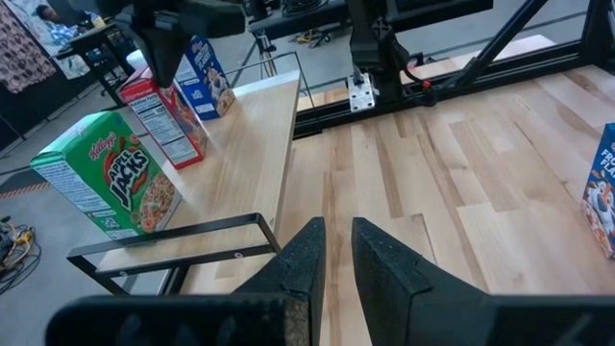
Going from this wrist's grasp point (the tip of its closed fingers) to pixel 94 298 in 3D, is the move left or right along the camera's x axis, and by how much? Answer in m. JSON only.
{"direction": "left", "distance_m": 0.035}

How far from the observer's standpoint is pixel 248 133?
0.44m

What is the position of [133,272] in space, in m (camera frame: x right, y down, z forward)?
(-0.177, 0.097, 0.309)

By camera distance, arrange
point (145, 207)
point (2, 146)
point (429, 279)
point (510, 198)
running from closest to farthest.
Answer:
point (429, 279) < point (145, 207) < point (510, 198) < point (2, 146)

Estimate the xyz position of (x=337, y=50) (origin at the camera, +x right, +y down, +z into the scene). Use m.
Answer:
(0.300, -1.366, 3.381)

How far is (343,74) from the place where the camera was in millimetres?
2869

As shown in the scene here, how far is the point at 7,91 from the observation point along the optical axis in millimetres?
4108

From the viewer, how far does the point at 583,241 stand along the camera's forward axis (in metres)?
0.34

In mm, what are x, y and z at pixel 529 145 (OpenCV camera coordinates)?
(329, -45, 461)

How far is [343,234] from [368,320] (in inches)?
14.28

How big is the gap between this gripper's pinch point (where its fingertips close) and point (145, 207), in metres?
0.27

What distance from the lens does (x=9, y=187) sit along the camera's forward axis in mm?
3305

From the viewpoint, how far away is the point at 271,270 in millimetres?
67

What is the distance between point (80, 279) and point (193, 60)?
2029 mm

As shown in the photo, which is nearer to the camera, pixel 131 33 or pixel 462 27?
pixel 131 33

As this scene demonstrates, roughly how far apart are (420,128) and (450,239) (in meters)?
0.25

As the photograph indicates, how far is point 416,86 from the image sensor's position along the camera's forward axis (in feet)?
2.11

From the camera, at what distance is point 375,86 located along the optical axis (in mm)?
632

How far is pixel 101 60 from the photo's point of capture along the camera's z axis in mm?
3691

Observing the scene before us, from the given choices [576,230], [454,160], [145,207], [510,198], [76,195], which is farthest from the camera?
[454,160]

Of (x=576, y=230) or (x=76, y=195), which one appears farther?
(x=576, y=230)

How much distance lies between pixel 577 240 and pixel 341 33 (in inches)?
152.90

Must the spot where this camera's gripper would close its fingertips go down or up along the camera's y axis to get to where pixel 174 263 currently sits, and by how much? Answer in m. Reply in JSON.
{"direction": "down", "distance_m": 0.065}

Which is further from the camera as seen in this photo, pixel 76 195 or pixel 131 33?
pixel 131 33

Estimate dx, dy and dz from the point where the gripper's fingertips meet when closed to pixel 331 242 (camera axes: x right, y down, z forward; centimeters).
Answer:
(1.9, 7.5, 33.0)

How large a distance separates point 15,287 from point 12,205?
1.43 metres

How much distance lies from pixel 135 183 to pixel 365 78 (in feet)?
1.90
